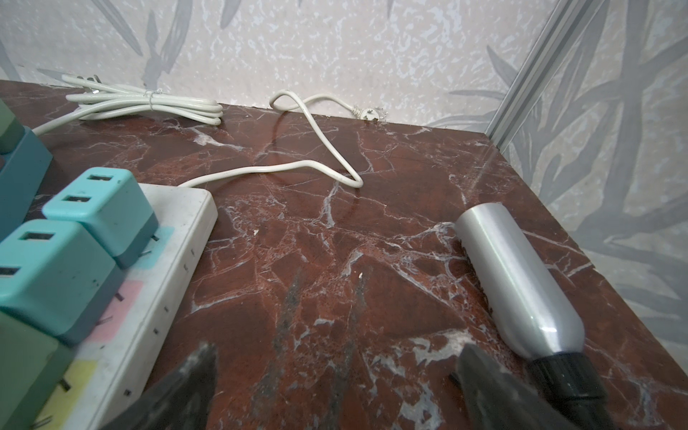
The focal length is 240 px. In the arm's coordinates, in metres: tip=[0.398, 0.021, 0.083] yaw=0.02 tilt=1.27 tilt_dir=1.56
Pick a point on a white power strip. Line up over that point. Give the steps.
White power strip: pixel (111, 368)
Going straight down, the gripper lands at: (318, 401)
Offset right in the image: about -0.105 m
Offset up in the image: about 0.005 m
Image right, in the arm's axes = (cos(yaw), sin(yaw)) = (cos(0.02), sin(0.02)) = (1.000, 0.020)
Image up, in the arm's axes = (-sin(yaw), cos(yaw)) = (-0.020, 1.000)
Move = offset right * image right + offset up * image up = -0.105 * (1.000, 0.020) + 0.005 * (-0.020, 1.000) = (-0.105, 0.003) m
Goal = tip + move = (0.398, 0.021) + (-0.105, 0.003) = (0.293, 0.024) m
Length of the move = sqrt((-0.105)^2 + 0.003^2) = 0.105 m
Lined up already (within 0.02 m)? 0.105 >= 0.02, so no
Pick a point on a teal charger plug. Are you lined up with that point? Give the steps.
Teal charger plug: pixel (104, 200)
Going straight down, the gripper lands at: (318, 401)
Offset right in the image: about -0.123 m
Offset up in the image: about 0.066 m
Image right, in the arm's axes = (cos(yaw), sin(yaw)) = (cos(0.02), sin(0.02)) = (1.000, 0.020)
Image up, in the arm's axes = (-sin(yaw), cos(yaw)) = (-0.020, 1.000)
Move = offset right * image right + offset up * image up = -0.123 * (1.000, 0.020) + 0.066 * (-0.020, 1.000) = (-0.124, 0.064) m
Goal = tip + move = (0.398, 0.021) + (-0.124, 0.064) = (0.274, 0.085) m
Length of the move = sqrt((-0.124)^2 + 0.064^2) = 0.140 m
Lined up (within 0.02 m)? 0.140 >= 0.02, so no
